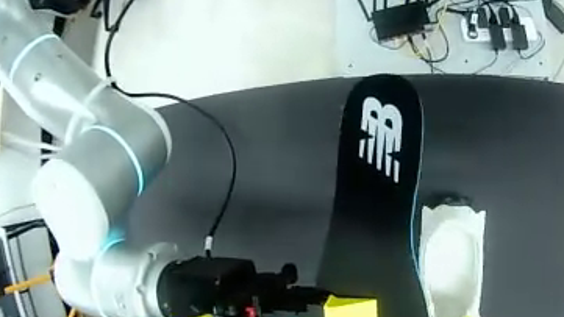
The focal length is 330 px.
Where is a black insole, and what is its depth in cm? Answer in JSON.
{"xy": [367, 261], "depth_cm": 23.5}
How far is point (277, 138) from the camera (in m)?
0.54
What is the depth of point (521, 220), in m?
0.43
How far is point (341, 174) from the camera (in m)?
0.23
